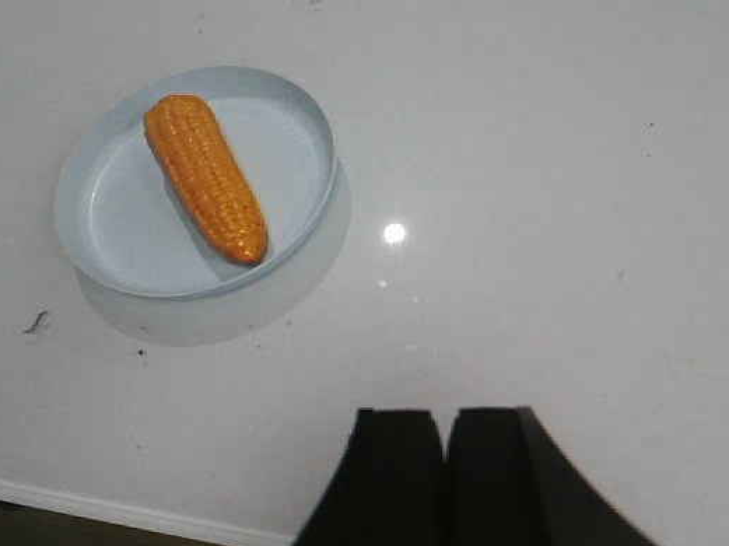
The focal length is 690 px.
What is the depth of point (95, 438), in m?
0.39
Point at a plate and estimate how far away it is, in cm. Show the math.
Location: (126, 231)
Opposite edges: (63, 242), (329, 127)
Size in the image = sqrt((329 - 63)**2 + (242 - 127)**2) = 290 px
Actual size ~ 18.2 cm
Distance = focal length * actual size / size in the image = 690 * 18.2 / 290 = 43.3 cm
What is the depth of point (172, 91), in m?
0.49
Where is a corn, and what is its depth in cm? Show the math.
Location: (182, 130)
Opposite edges: (177, 197), (238, 166)
Size in the image = sqrt((238 - 177)**2 + (197 - 166)**2) = 68 px
Actual size ~ 4.1 cm
Distance = focal length * actual size / size in the image = 690 * 4.1 / 68 = 41.6 cm
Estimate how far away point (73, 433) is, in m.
0.39
